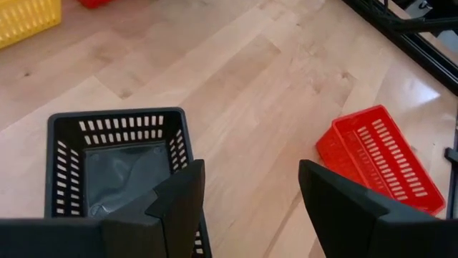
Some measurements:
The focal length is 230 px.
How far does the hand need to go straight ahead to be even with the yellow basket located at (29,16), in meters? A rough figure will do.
Roughly 0.17 m.
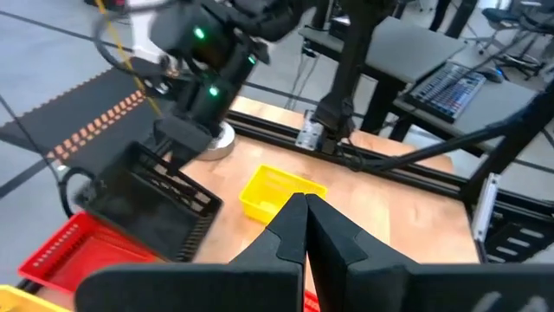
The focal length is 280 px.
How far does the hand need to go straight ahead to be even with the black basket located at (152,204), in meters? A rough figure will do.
Roughly 0.27 m.
